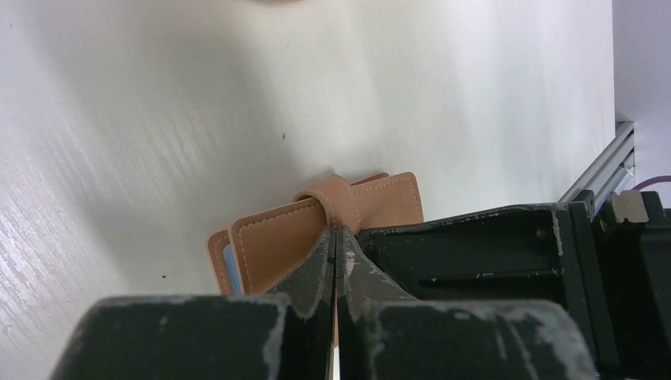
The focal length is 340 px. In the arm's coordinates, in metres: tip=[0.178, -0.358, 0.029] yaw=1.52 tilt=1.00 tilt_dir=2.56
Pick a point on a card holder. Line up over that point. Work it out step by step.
Card holder: pixel (277, 237)
Going straight down, the gripper lands at: (309, 226)
Offset right in the image ≈ -0.027 m
Offset up in the image ≈ 0.001 m
Image right, in the arm's axes = (cos(yaw), sin(yaw)) = (cos(1.52), sin(1.52)) = (0.051, 0.999)
Image up, in the arm's axes = (-sin(yaw), cos(yaw)) = (-0.999, 0.051)
Move = offset right × image right + offset up × image up = -0.027 × (0.051, 0.999) + 0.001 × (-0.999, 0.051) = (-0.002, -0.027) m
New position = tip + move = (0.178, -0.358) + (-0.002, -0.027) = (0.176, -0.385) m
Distance to move = √((-0.002)² + (-0.027)²) = 0.027 m
Lined up before the move (within 0.02 m)? 0.027 ≥ 0.02, so no
